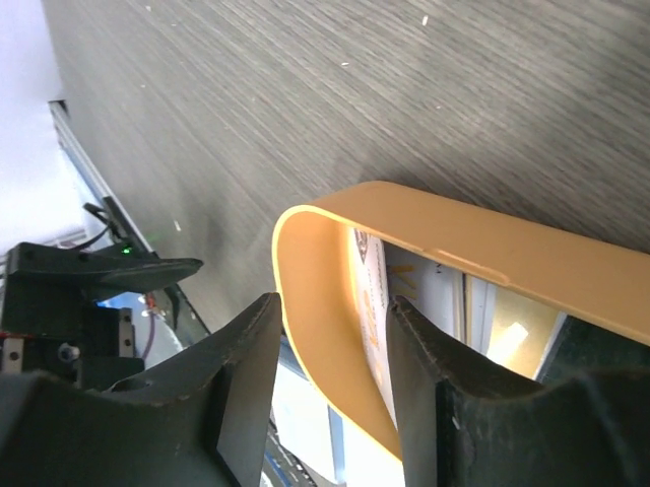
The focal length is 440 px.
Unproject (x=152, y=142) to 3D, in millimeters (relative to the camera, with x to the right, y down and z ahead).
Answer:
(-150, -88, 389)

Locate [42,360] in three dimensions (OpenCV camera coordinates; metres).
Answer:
(-0.195, 0.081, 0.307)

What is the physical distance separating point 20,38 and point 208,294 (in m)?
0.46

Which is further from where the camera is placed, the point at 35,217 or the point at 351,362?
the point at 35,217

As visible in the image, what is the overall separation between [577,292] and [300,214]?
102 millimetres

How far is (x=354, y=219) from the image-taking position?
13.8cm

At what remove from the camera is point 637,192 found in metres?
0.11

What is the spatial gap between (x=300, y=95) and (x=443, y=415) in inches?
6.83

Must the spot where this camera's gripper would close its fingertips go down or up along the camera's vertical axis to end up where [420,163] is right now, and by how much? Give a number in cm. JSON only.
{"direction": "up", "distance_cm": 5.0}

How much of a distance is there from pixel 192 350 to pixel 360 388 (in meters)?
0.12

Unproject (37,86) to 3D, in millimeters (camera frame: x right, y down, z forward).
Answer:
(-414, -226, 644)

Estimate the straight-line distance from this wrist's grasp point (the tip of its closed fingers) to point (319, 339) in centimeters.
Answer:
6.0

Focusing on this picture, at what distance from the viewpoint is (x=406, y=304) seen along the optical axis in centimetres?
12.7

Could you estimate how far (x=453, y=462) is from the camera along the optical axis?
0.200 ft

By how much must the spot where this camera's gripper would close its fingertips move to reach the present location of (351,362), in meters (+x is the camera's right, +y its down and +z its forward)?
(0.010, 0.035, 0.054)

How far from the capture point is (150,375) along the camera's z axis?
7.9 cm

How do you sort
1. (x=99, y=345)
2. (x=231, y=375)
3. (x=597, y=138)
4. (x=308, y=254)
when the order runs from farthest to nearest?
(x=99, y=345) → (x=308, y=254) → (x=597, y=138) → (x=231, y=375)

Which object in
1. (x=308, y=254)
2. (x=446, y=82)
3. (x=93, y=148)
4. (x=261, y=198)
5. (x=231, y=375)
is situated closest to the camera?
(x=231, y=375)

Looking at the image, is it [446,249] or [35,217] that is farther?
[35,217]

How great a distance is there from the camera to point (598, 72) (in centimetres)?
10.9

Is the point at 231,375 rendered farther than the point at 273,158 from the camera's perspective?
No

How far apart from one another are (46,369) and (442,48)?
1.056ft

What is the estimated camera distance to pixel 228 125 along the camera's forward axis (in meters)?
0.27

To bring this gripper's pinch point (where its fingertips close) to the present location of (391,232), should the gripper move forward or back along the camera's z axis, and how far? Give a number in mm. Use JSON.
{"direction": "back", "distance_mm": 20}

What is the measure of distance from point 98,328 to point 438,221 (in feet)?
1.01

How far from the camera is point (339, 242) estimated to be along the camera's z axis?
201 millimetres

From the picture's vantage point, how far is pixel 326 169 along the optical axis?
0.21 metres
